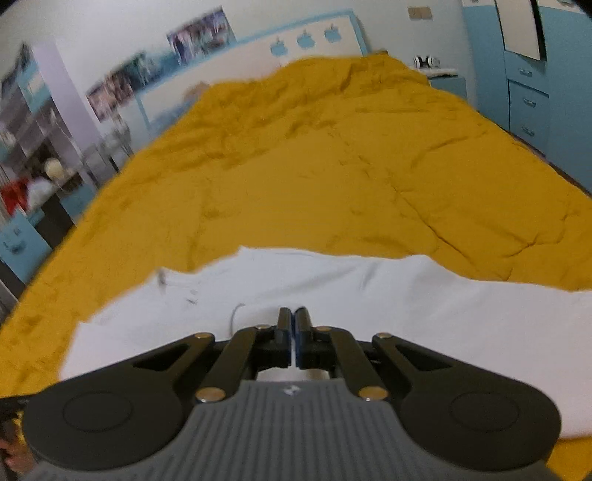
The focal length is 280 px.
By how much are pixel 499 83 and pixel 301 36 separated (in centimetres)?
130.0

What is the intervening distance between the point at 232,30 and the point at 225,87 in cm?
56.6

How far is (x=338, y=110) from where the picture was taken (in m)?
0.82

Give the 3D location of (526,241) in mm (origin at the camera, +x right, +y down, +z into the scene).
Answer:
(273, -11, 239)

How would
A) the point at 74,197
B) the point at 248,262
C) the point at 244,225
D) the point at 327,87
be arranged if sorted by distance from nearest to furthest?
the point at 248,262
the point at 244,225
the point at 327,87
the point at 74,197

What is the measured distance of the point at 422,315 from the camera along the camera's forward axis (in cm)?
22.2

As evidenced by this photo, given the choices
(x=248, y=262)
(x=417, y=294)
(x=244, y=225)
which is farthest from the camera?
(x=244, y=225)

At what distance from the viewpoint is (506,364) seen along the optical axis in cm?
16.2

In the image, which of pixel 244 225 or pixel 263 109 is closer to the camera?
pixel 244 225

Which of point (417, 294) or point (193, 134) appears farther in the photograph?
point (193, 134)

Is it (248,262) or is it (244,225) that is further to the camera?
(244,225)

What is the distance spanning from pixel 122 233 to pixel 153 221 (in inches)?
5.25

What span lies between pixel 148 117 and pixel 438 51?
211.7cm

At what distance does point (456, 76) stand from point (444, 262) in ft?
4.98

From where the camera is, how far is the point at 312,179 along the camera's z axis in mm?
505

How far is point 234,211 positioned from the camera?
0.52 m

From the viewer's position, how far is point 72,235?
2.795 feet

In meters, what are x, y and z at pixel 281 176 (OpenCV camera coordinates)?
(-0.028, -0.154, 0.563)

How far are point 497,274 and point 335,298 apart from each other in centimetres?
17.9

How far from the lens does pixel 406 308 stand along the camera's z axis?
230 mm

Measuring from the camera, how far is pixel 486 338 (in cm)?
18.7

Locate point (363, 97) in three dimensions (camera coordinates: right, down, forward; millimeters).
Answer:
(246, -541, 852)

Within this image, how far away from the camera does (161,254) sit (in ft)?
1.68
